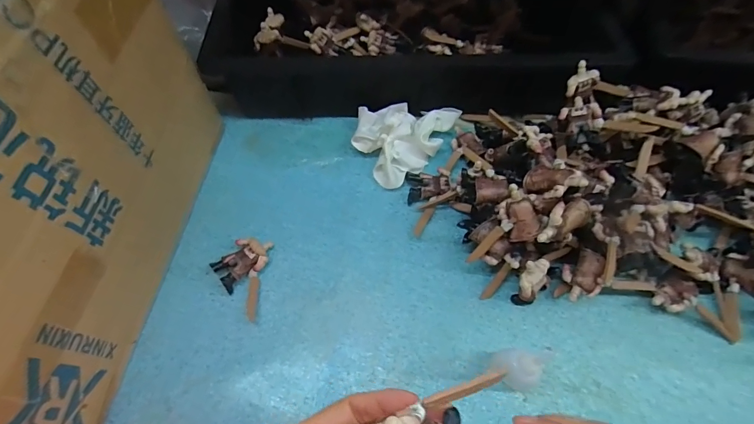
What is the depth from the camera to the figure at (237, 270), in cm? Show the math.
Edges: (269, 242), (249, 321)
Real size across the view: about 7.9 cm
Size in pixels = sqrt((269 - 249)^2 + (321 - 242)^2) = 81 px
Focal length: about 380 px
Distance = focal length * real size / size in pixels = 380 * 7.9 / 81 = 37.1 cm
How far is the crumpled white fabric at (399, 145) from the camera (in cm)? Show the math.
Edges: (357, 112), (462, 112)
Real size across the view: about 11.8 cm
Size in pixels = 462 - 357 = 105 px
Distance = focal length * real size / size in pixels = 380 * 11.8 / 105 = 42.7 cm
